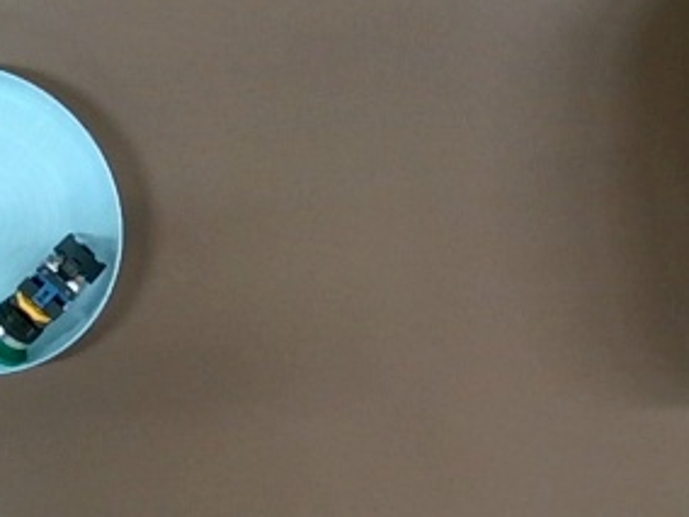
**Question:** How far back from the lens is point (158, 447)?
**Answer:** I'd say 59.2 cm.

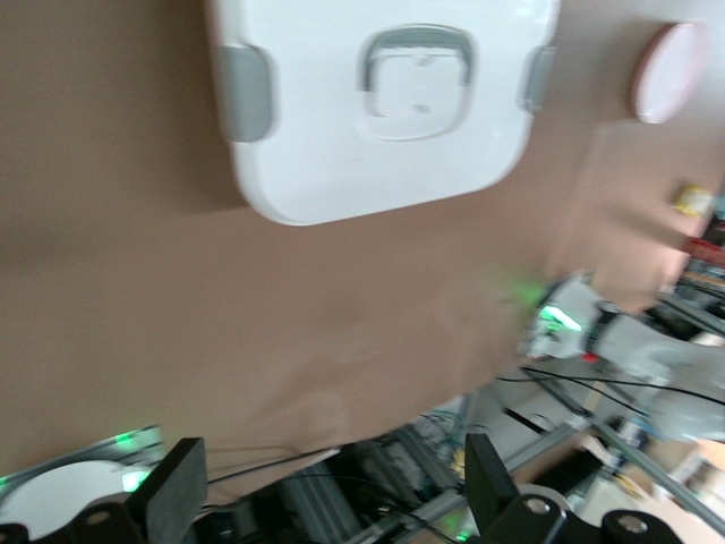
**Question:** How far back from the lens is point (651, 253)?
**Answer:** I'd say 130.5 cm.

